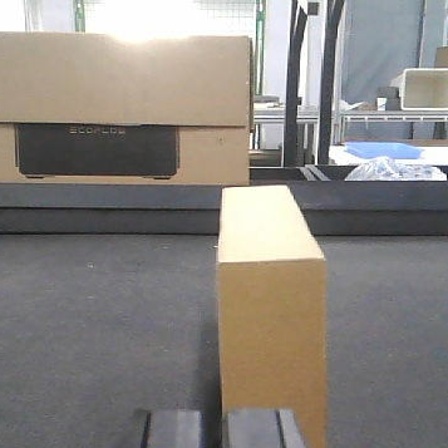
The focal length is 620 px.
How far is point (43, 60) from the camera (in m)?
0.92
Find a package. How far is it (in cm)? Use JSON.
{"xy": [272, 331], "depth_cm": 30.8}
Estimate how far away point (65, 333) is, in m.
0.59
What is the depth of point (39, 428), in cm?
43.3
